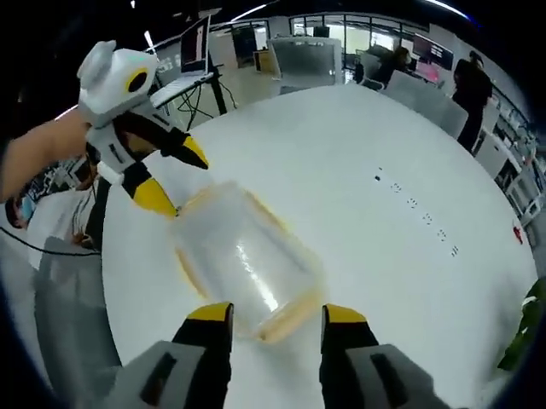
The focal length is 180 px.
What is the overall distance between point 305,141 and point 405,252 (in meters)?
0.299

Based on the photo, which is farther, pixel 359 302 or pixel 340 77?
pixel 340 77

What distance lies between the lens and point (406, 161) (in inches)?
12.13

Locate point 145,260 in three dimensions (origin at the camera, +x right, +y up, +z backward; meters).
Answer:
(-0.229, -0.077, -0.256)

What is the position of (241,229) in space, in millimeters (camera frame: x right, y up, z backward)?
(-49, -18, -267)

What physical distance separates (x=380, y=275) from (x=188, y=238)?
0.293m

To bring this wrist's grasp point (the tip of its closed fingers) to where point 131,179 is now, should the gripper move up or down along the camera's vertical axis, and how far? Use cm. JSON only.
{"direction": "up", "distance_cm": 9.0}

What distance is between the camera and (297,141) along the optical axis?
37.3 cm

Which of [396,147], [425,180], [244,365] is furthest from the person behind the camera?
[396,147]

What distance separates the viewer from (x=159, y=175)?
0.382 m

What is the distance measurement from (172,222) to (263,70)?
461.7cm

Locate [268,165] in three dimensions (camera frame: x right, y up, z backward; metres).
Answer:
(-0.011, 0.100, -0.337)

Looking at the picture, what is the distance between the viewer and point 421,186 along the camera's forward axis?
26.8 centimetres

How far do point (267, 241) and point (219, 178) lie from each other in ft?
0.554

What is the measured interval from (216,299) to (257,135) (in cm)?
36.4

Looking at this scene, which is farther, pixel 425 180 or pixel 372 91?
pixel 372 91

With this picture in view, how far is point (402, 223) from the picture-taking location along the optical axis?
0.235 meters

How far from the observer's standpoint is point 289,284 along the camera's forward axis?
8.49 inches

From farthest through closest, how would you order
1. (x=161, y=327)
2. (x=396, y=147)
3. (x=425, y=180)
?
(x=396, y=147) → (x=425, y=180) → (x=161, y=327)

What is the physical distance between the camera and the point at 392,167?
0.991ft

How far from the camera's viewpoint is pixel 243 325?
0.630 feet

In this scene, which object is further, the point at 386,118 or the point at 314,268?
the point at 386,118

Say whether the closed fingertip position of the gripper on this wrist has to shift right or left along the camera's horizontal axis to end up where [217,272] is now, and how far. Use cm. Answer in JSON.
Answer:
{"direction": "left", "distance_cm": 9.0}

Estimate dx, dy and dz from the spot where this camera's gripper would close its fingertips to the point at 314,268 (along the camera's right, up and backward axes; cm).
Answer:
(4.1, -1.1, -9.4)

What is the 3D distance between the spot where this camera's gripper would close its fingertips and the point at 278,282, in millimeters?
95

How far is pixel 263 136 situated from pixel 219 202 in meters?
0.204

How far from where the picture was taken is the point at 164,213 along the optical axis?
0.148 m
